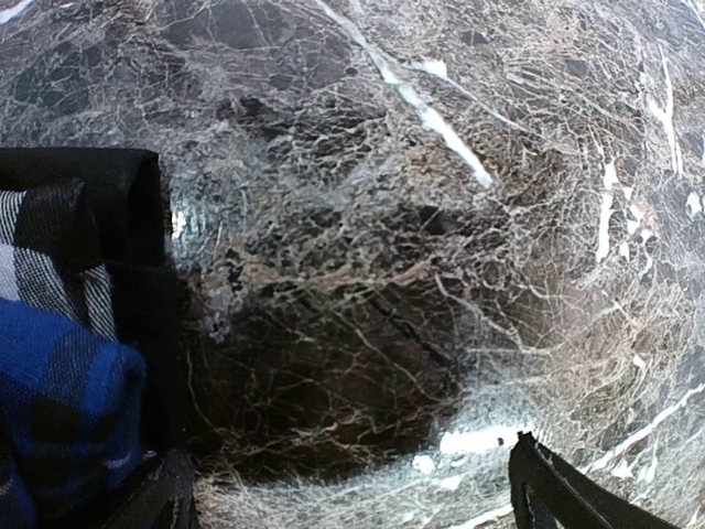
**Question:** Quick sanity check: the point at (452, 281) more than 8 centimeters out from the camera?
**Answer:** Yes.

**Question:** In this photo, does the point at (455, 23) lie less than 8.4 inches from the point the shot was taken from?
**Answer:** Yes.

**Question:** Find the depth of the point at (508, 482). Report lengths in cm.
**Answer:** About 11.6 centimeters from the camera.

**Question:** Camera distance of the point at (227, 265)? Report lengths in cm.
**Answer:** Its depth is about 10.3 centimeters.

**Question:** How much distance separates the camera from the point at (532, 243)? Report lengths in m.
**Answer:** Roughly 0.113 meters from the viewpoint.

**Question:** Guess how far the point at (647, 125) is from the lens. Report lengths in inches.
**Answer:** The camera is 4.7 inches from the point at (647, 125).

